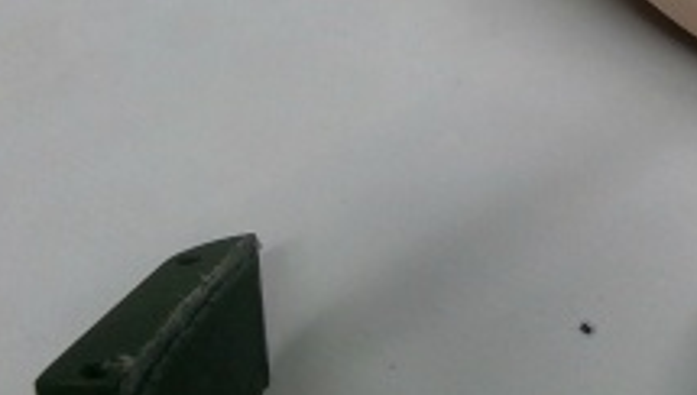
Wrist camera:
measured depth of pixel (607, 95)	13 cm
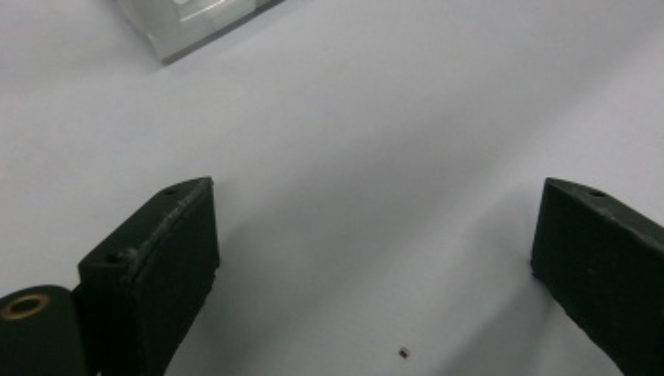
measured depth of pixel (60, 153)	13 cm
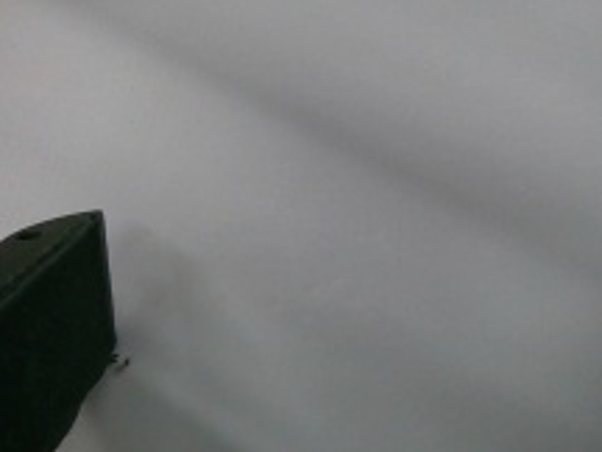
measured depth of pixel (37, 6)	13 cm
